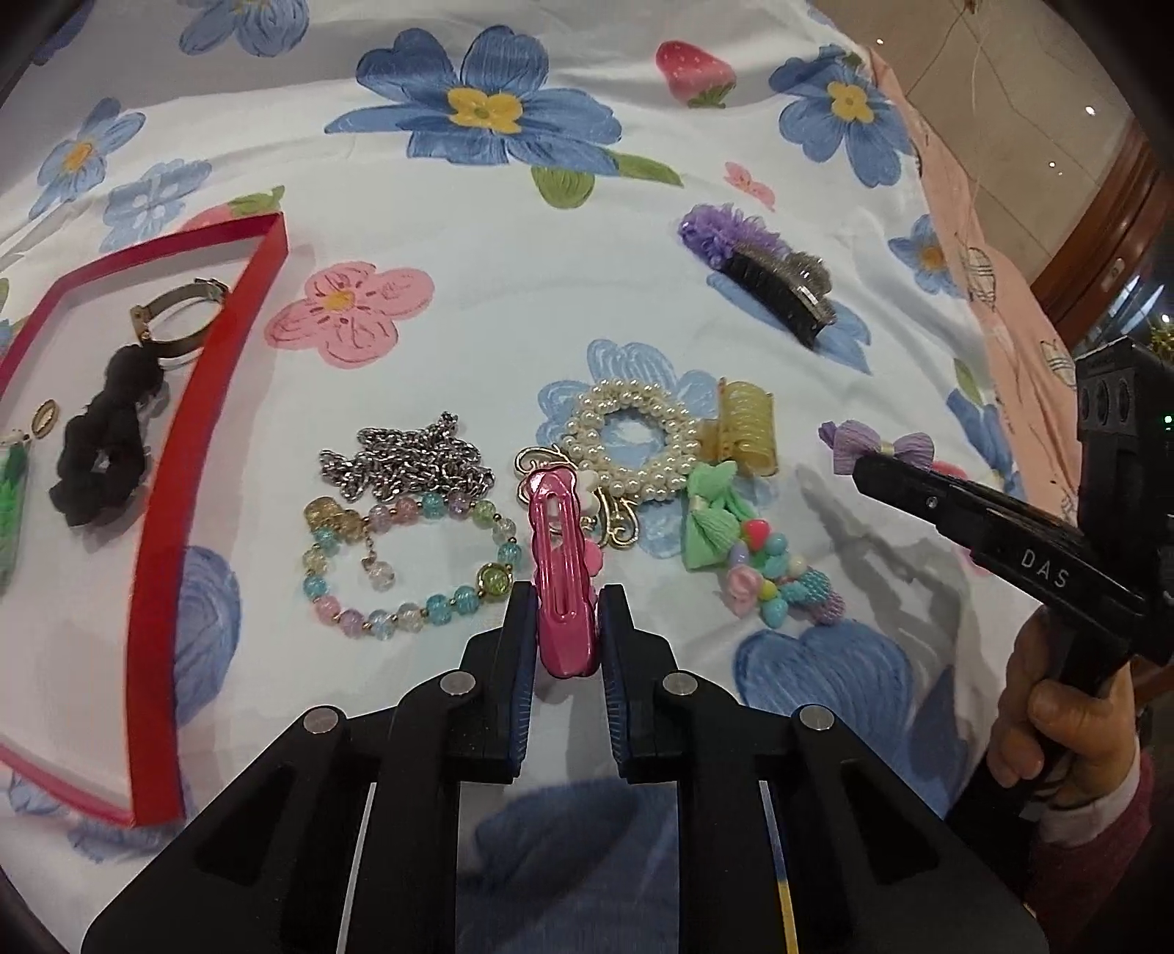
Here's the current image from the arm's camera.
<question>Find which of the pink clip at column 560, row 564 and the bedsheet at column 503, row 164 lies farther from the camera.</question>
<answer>bedsheet</answer>
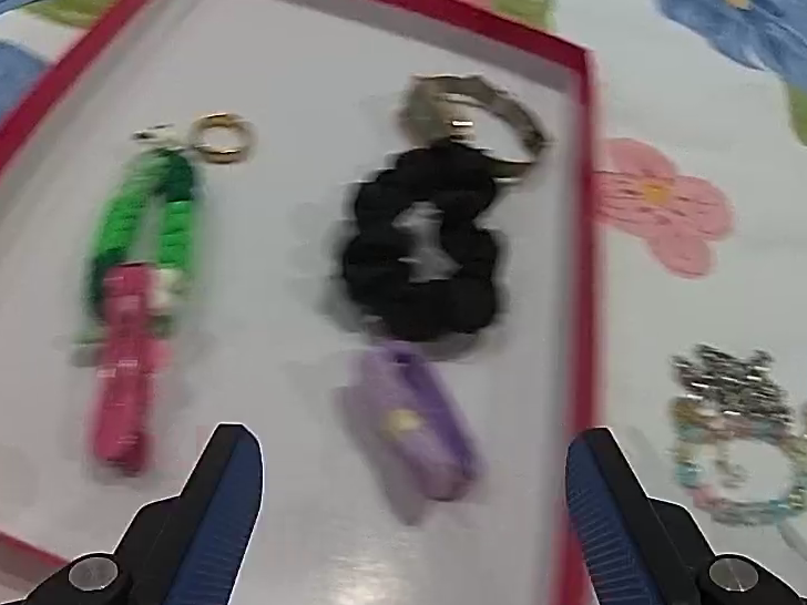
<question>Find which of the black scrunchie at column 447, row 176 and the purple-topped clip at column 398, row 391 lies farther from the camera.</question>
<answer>black scrunchie</answer>
